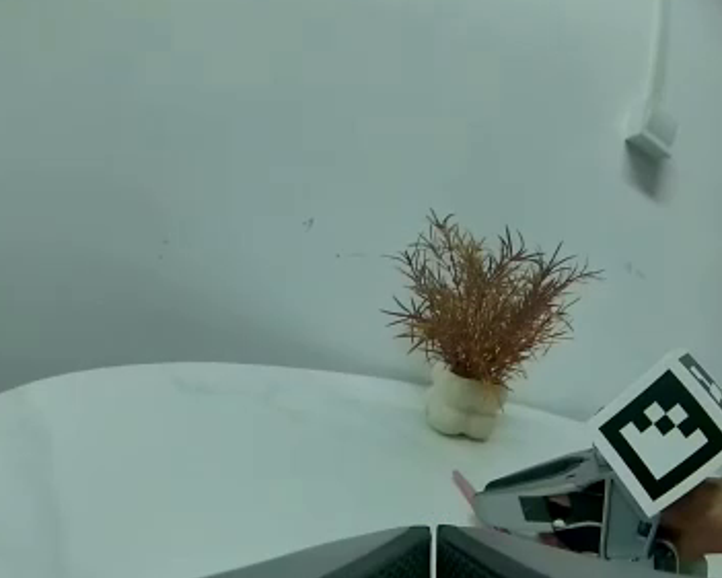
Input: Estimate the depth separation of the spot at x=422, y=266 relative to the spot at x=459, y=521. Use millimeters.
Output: 274
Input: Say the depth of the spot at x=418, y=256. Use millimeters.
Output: 495
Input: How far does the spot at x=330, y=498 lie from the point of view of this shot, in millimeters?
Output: 218
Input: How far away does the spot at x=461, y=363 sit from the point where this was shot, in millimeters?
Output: 340
